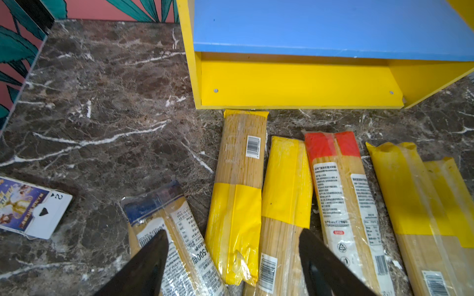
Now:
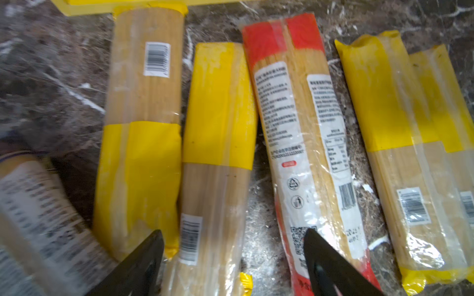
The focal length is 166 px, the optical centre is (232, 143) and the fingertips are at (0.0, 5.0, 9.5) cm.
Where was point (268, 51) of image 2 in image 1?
[324, 153]
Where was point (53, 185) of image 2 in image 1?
[193, 217]
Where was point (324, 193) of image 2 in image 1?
[365, 259]
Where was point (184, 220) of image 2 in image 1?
[264, 258]
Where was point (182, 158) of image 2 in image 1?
[261, 213]
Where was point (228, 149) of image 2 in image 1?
[295, 213]
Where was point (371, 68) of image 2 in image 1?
[394, 168]
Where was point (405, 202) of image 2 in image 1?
[430, 282]
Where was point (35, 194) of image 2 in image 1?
[190, 222]
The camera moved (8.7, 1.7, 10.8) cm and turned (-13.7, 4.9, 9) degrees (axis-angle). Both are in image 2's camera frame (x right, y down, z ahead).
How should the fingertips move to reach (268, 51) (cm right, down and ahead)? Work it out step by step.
In image 1: (324, 153)
Lens distortion: small, but non-square pixels can throw off triangulation
Estimated depth ≈ 17.2 cm
Right of the camera ≈ 3.7 cm
Down from the camera ≈ -8.9 cm
Offset = (right, down, depth) - fingertips = (3.7, -8.9, 17.2) - (0.0, 5.0, 9.5) = (3.7, -13.9, 7.7) cm
Between the fingers? no
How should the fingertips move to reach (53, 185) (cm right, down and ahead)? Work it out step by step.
In image 1: (193, 217)
Lens distortion: small
With the camera's turn undone = (193, 217) rotated by (13.7, -4.9, -9) degrees = (190, 180)
Parallax in x = 190 - 53 = 137 px
Pixels from centre = 190 - 232 = -42 px
Depth = (focal length · move right - pixels from centre · move ahead) / parallax = (166 · 8.7 - (-42) · 10.8) / 137 = (1444.2 - (-453.6)) / 137 = 1897.8 / 137 = 13.9 cm
Right of the camera ≈ -15.0 cm
Down from the camera ≈ 3.3 cm
Offset = (right, down, depth) - fingertips = (-15.0, 3.3, 13.9) - (0.0, 5.0, 9.5) = (-15.0, -1.7, 4.4) cm
Between the fingers? no
